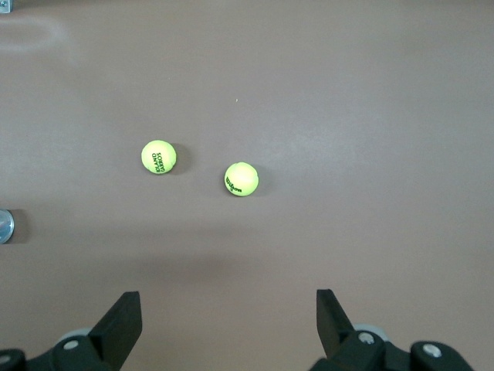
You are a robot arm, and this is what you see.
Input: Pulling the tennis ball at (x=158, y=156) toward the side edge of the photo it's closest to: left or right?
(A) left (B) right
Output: (A)
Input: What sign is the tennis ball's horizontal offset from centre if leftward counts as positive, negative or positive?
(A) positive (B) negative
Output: (A)
